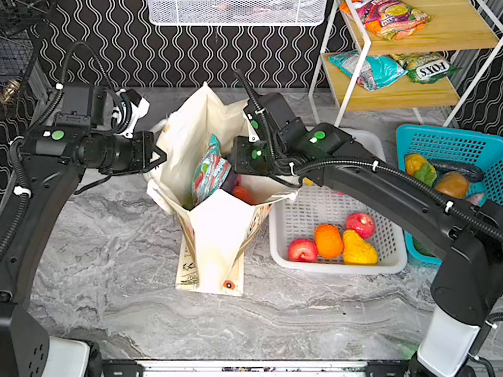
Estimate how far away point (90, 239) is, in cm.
94.4
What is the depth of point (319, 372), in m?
0.79
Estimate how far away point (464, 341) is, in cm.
56.2
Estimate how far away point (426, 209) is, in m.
0.50
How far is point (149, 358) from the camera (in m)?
0.79
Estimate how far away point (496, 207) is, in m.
0.48
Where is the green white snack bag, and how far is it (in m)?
(420, 66), 1.013 m
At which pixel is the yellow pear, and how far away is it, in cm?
(357, 250), 86.0 cm
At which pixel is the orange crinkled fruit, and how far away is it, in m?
(329, 237), 0.882 m
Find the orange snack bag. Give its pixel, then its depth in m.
(383, 14), 0.855 m
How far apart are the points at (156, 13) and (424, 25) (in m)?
0.56
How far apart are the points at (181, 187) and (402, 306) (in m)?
0.52
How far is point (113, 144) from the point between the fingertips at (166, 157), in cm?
14.3
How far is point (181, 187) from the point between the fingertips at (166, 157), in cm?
15.0
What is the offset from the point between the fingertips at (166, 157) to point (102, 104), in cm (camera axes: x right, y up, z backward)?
-8.0, 9.0, 13.8
